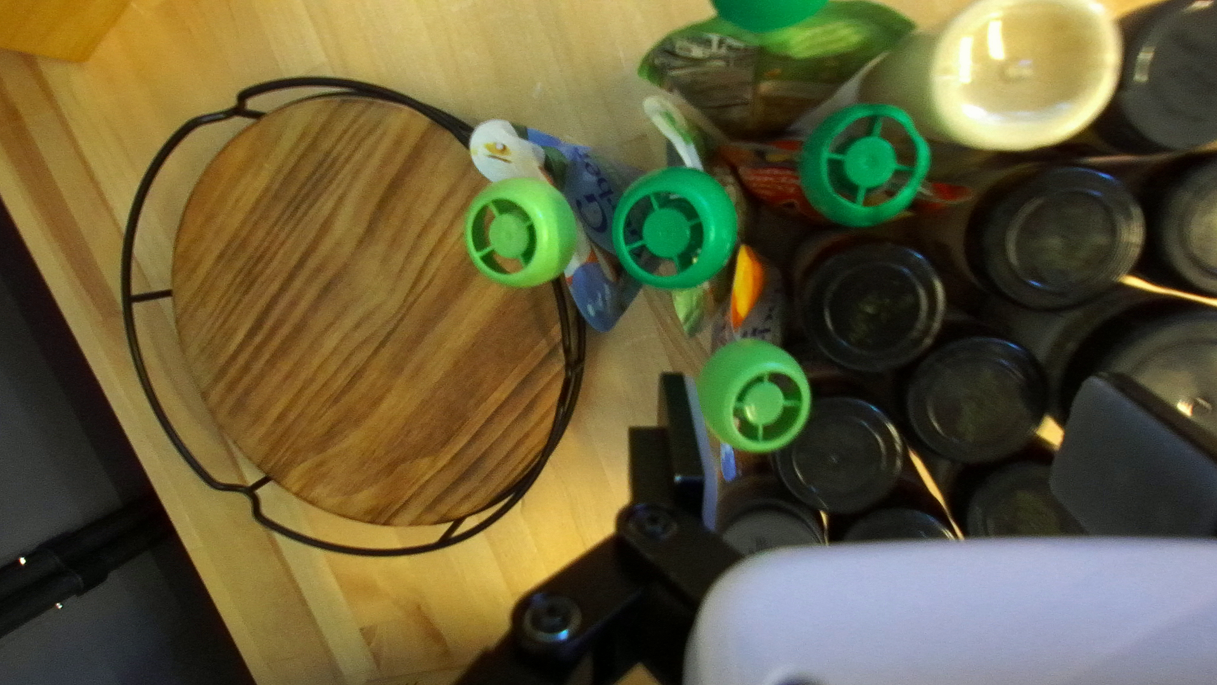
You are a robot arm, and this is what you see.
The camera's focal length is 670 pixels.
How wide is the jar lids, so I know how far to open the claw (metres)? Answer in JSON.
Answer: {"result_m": 0.043}
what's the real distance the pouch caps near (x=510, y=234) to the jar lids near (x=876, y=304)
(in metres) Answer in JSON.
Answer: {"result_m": 0.119}
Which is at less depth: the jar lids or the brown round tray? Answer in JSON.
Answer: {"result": "jar lids"}
